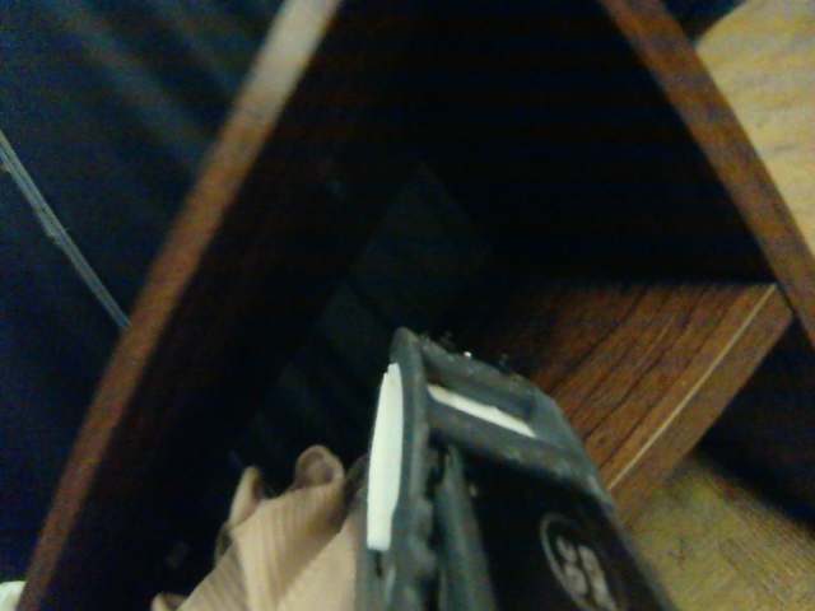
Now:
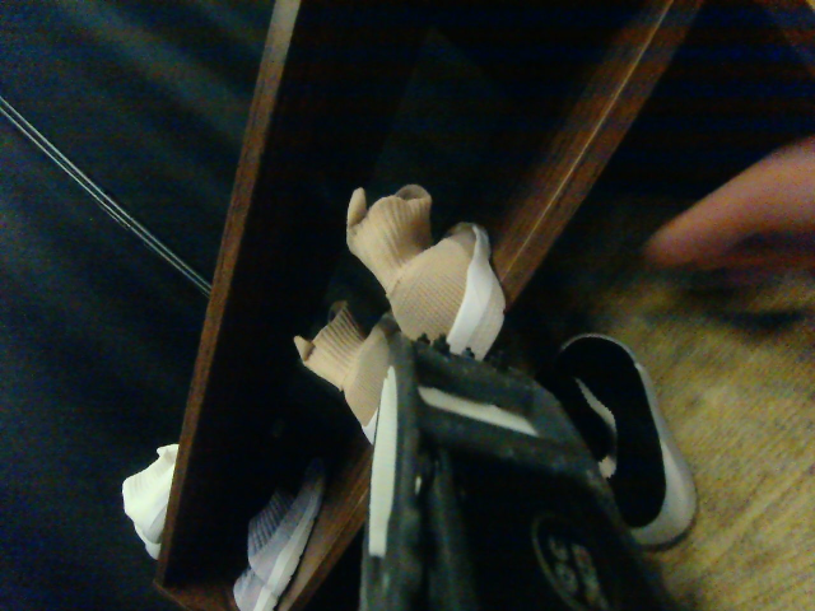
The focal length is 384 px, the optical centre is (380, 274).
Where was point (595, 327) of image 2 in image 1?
hidden
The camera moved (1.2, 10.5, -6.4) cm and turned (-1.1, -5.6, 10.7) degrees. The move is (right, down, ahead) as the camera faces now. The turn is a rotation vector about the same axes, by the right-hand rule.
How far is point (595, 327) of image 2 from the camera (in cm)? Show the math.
Same point in image 1: hidden, so can't triangulate
Depth by eye ≈ 27.1 cm
